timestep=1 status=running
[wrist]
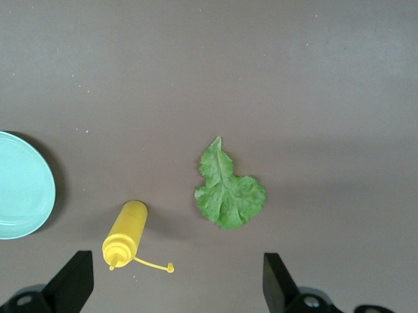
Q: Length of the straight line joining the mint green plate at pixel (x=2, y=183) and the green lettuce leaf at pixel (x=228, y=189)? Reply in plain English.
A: They're about 16.0 inches apart.
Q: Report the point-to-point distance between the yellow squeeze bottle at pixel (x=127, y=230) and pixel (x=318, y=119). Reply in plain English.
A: About 14.5 inches, straight-line.
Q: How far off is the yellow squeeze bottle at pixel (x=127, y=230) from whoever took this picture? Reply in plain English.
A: About 16.1 inches from the camera.
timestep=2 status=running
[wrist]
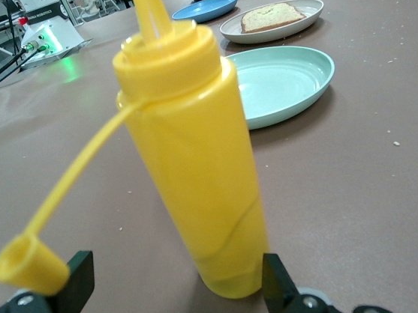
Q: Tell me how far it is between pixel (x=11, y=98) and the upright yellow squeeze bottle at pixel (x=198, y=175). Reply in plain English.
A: It comes to 29.9 inches.
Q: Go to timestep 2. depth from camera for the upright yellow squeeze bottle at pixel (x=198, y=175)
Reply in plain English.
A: Looks like 4.2 inches.
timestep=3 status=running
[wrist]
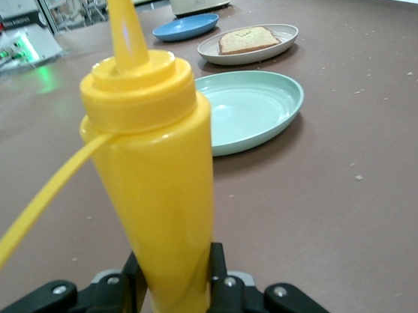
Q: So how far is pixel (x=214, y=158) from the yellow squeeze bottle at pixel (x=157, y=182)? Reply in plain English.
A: ~8.6 inches
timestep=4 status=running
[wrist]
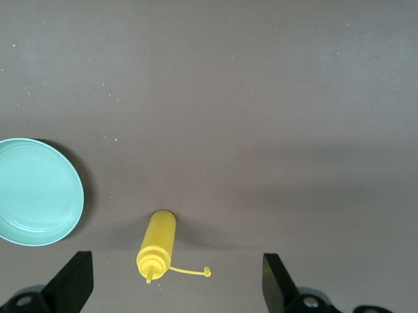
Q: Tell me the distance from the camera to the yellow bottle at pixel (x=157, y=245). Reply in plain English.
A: I'd estimate 15.5 inches.
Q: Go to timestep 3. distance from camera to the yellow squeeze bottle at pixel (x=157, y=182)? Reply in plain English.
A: It's roughly 3.5 inches from the lens.
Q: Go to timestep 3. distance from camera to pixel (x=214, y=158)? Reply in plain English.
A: Roughly 12.1 inches from the viewpoint.
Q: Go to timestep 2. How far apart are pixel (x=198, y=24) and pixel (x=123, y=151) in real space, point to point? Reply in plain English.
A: Close to 22.0 inches.
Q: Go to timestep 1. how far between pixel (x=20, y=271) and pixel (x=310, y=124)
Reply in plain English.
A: approx 24.3 inches
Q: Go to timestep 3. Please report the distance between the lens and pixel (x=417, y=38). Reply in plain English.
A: Its depth is about 18.6 inches.
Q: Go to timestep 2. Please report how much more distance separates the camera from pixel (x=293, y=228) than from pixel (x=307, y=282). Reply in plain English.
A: Approximately 1.3 inches.
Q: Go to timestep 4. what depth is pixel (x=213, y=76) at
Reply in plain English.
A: Close to 19.0 inches.
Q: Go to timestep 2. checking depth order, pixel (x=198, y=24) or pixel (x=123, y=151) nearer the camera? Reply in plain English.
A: Pixel (x=123, y=151), I think.
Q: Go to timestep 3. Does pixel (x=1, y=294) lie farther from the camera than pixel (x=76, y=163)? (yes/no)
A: yes
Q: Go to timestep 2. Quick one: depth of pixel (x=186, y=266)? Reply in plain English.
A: About 7.9 inches.
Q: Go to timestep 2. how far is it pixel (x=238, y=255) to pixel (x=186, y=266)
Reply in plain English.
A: Estimated: 2.9 inches.
